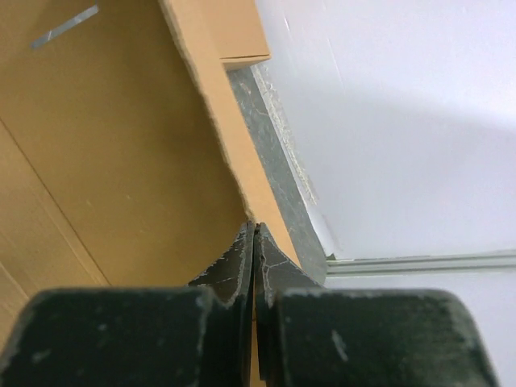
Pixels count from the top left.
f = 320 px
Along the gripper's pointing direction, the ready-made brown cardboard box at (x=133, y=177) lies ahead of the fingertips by 2.9in.
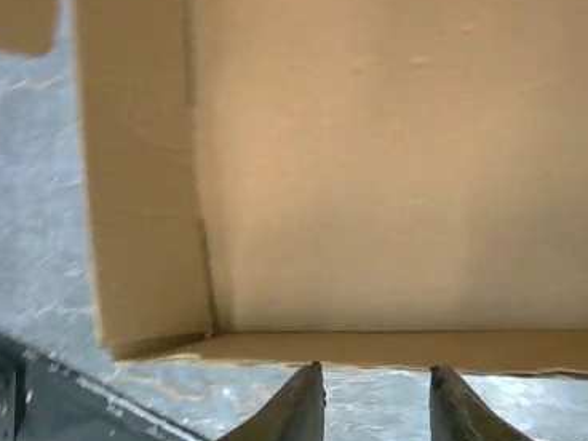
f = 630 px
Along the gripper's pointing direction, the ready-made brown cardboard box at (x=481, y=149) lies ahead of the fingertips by 4.5in.
